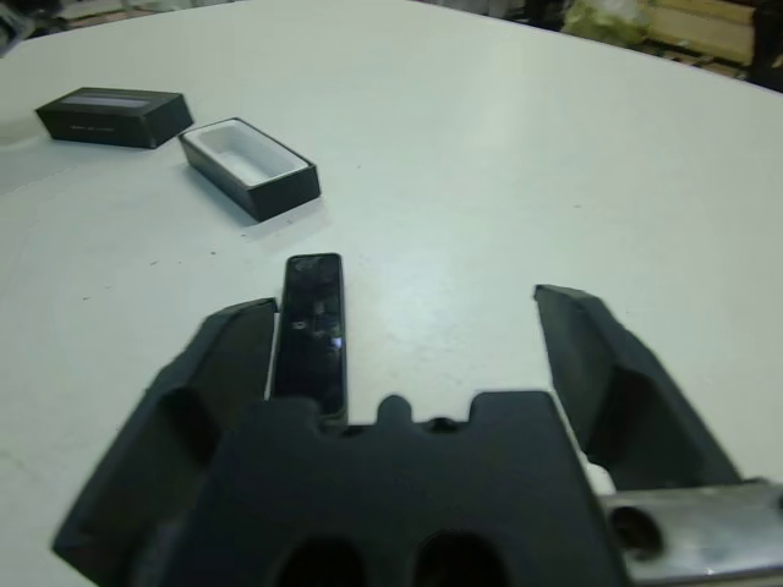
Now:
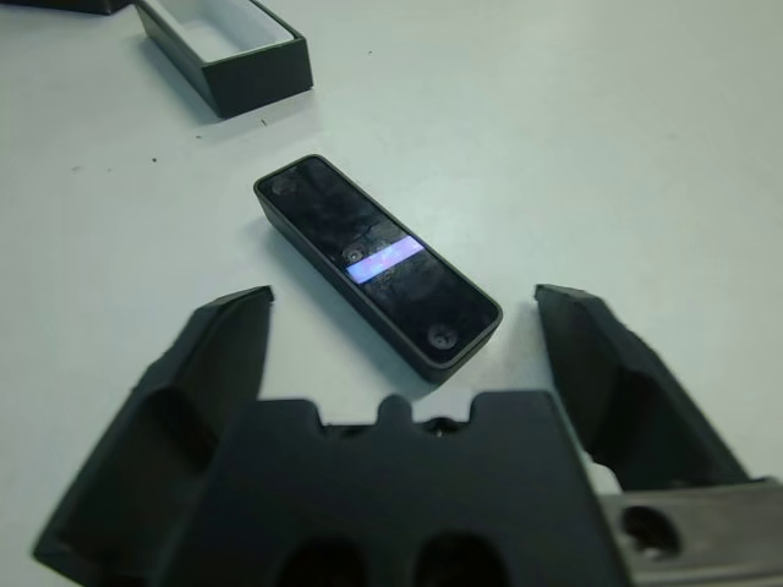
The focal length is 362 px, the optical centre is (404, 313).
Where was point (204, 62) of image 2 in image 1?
[248, 186]
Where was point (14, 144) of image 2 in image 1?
[92, 246]
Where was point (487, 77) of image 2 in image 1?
[446, 180]
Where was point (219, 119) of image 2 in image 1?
[257, 222]
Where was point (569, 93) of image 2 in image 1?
[506, 187]
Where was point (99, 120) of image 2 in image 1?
[162, 227]
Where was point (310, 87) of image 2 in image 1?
[319, 195]
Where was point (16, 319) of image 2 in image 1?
[118, 369]
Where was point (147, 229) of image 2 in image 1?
[213, 300]
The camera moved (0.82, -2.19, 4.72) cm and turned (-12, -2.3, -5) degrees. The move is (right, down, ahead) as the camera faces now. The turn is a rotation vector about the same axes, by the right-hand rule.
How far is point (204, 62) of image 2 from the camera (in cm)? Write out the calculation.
Same point in image 1: (248, 186)
Lens distortion: small
Corrected for the turn = (248, 186) rotated by (12, 2.3, 5) degrees = (265, 81)
Disparity in x = 265 − 204 = 61 px
Pixels from centre = 265 − 404 = -139 px
Depth = (focal length × move right − pixels from centre × move ahead) / disparity = (362 × 0.82 − (-139) × 4.72) / 61 = (296.84 − (-656.08)) / 61 = 952.92 / 61 = 15.6 cm
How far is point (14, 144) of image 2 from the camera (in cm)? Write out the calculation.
Same point in image 1: (92, 246)
Lens distortion: too large to triangulate
Depth by eye ≈ 15.6 cm
